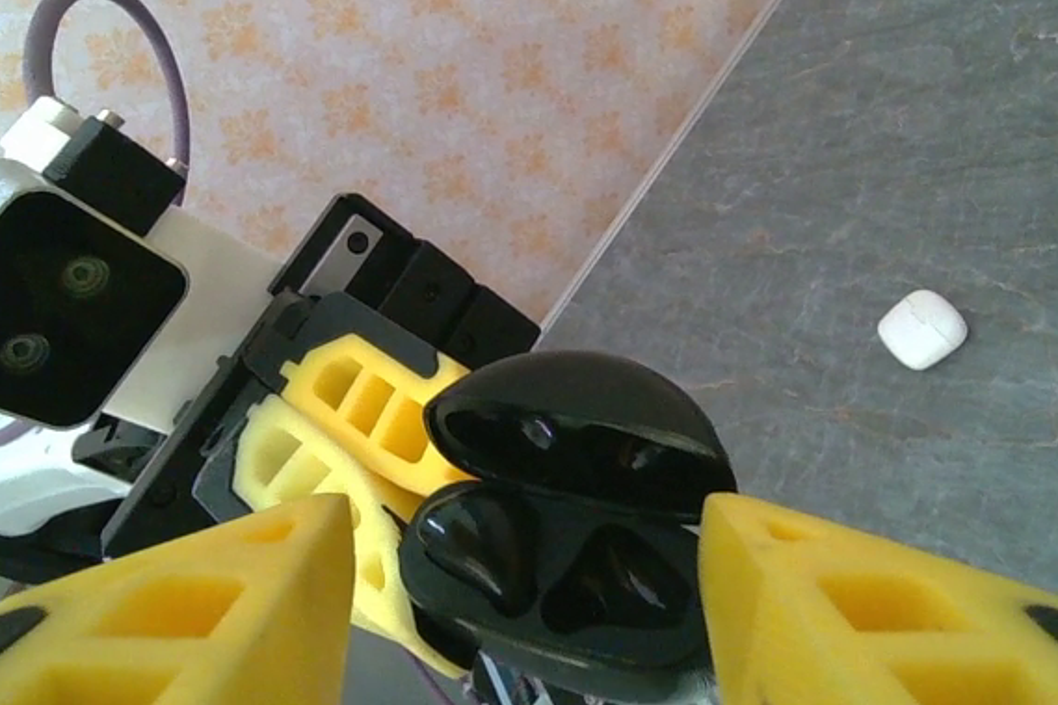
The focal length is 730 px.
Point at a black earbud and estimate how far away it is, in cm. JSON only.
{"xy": [478, 534], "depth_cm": 10.7}
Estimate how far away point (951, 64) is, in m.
0.55
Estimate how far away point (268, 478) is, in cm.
14.4
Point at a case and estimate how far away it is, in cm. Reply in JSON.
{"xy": [553, 562], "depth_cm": 10.5}
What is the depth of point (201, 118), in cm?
65.7
